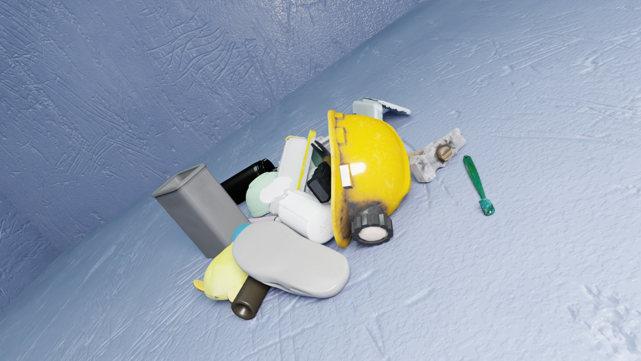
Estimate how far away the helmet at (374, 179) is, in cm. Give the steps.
Edge pixels: (339, 112), (344, 248)
Physical span across the line of sight ≈ 23.6 cm
Span in the image = sqrt((344 - 339)^2 + (248 - 112)^2) = 136 px
Focal length ≈ 460 px
Distance from the camera = focal length * physical span / span in the image = 460 * 23.6 / 136 = 79.8 cm
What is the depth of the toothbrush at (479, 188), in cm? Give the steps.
Edge pixels: (464, 155), (491, 214)
Physical span across the line of sight ≈ 10.1 cm
Span in the image = sqrt((491 - 464)^2 + (214 - 155)^2) = 65 px
Distance from the camera = focal length * physical span / span in the image = 460 * 10.1 / 65 = 71.5 cm
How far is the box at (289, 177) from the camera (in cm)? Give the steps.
Edge pixels: (293, 136), (293, 225)
Physical span across the line of sight ≈ 21.4 cm
Span in the image = 225 - 136 = 89 px
Distance from the camera = focal length * physical span / span in the image = 460 * 21.4 / 89 = 110.6 cm
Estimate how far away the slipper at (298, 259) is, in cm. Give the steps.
Edge pixels: (237, 234), (342, 288)
Physical span across the line of sight ≈ 20.4 cm
Span in the image = sqrt((342 - 237)^2 + (288 - 234)^2) = 118 px
Distance from the camera = focal length * physical span / span in the image = 460 * 20.4 / 118 = 79.5 cm
